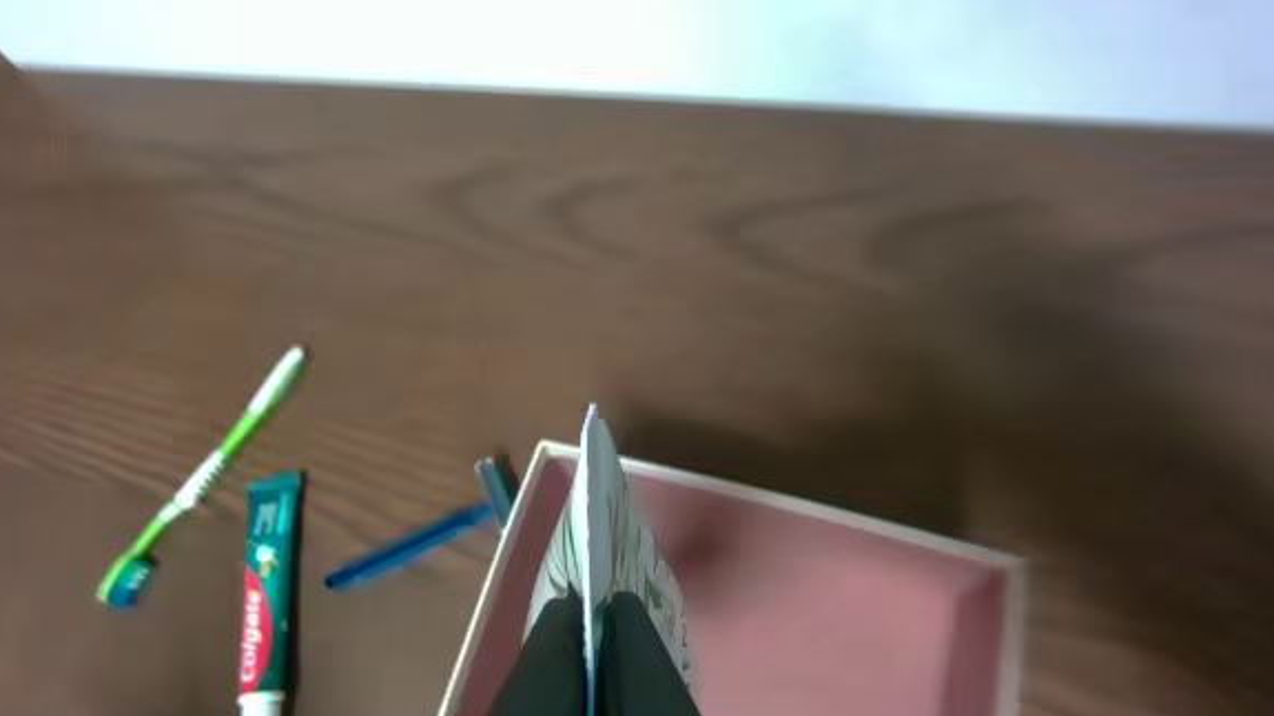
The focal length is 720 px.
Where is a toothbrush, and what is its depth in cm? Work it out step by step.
Pixel: (122, 581)
Edge pixels: (109, 603), (294, 346)
Size in pixels = √((294 − 109)² + (603 − 346)²) = 317 px
Real size ≈ 18.4 cm
Depth = focal length × real size ÷ size in pixels = 720 × 18.4 ÷ 317 = 41.8 cm
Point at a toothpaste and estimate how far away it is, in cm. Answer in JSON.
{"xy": [275, 491], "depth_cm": 42.3}
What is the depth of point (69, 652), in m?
0.417
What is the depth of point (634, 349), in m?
0.425
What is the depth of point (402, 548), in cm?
39.6
